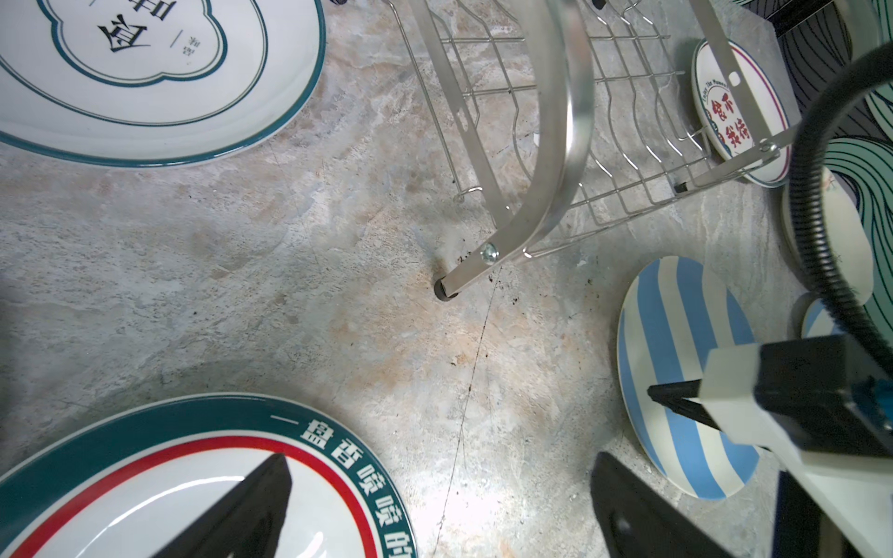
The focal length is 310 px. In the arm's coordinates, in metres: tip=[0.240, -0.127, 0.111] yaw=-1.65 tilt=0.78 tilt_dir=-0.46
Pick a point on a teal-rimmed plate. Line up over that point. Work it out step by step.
Teal-rimmed plate: at (109, 493)
Spot straight below the gripper: (377, 418)
Gap right in the picture ≈ -0.118 m
Gap up in the picture ≈ -0.022 m
Picture right, in the arm's axes = (cos(yaw), sin(yaw)) = (cos(-1.65), sin(-1.65)) = (-0.079, -0.997)
Picture up, in the arm's axes = (-sin(yaw), cos(yaw)) = (0.997, -0.079)
Move = gap right × picture right + gap up × picture up = -0.118 × (-0.079, -0.997) + (-0.022) × (0.997, -0.079) = (-0.013, 0.119) m
Target = tip + move = (0.240, -0.127) + (-0.013, 0.119) = (0.227, -0.008) m
Distance to move = √((-0.013)² + 0.119²) = 0.120 m
Lined up to begin with (within 0.02 m)? 0.120 ≥ 0.02, so no
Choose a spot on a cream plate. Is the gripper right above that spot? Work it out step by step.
Cream plate: at (135, 82)
Spot straight below the gripper: (377, 418)
Gap right in the picture ≈ -0.143 m
Gap up in the picture ≈ 0.173 m
Picture right, in the arm's axes = (cos(yaw), sin(yaw)) = (cos(-1.65), sin(-1.65)) = (-0.079, -0.997)
Picture up, in the arm's axes = (-sin(yaw), cos(yaw)) = (0.997, -0.079)
Move = gap right × picture right + gap up × picture up = -0.143 × (-0.079, -0.997) + 0.173 × (0.997, -0.079) = (0.184, 0.129) m
Target = tip + move = (0.240, -0.127) + (0.184, 0.129) = (0.424, 0.002) m
Distance to move = √(0.184² + 0.129²) = 0.225 m
Lined up (within 0.02 m)? 0.225 ≥ 0.02, so no
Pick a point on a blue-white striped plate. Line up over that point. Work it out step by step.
Blue-white striped plate: at (680, 315)
Spot straight below the gripper: (377, 418)
Gap right in the picture ≈ 0.285 m
Gap up in the picture ≈ 0.073 m
Picture right, in the arm's axes = (cos(yaw), sin(yaw)) = (cos(-1.65), sin(-1.65)) = (-0.079, -0.997)
Picture up, in the arm's axes = (-sin(yaw), cos(yaw)) = (0.997, -0.079)
Move = gap right × picture right + gap up × picture up = 0.285 × (-0.079, -0.997) + 0.073 × (0.997, -0.079) = (0.050, -0.290) m
Target = tip + move = (0.240, -0.127) + (0.050, -0.290) = (0.290, -0.417) m
Distance to move = √(0.050² + (-0.290)²) = 0.294 m
Lined up to begin with (within 0.02 m)? 0.294 ≥ 0.02, so no
